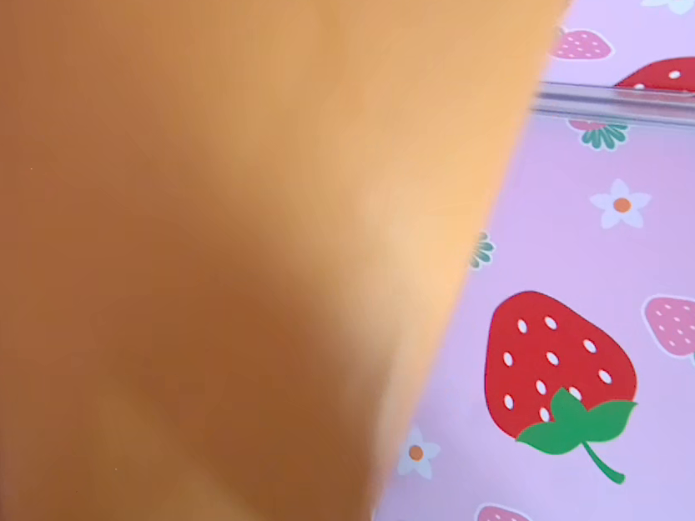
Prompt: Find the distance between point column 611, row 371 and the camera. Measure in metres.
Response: 0.80

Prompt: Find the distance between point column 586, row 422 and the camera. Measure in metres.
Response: 0.79

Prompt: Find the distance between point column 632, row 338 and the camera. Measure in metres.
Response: 0.80

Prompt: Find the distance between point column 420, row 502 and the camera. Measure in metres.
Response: 0.80

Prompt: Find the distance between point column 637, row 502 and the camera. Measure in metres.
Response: 0.76

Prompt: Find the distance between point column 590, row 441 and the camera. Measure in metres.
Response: 0.78

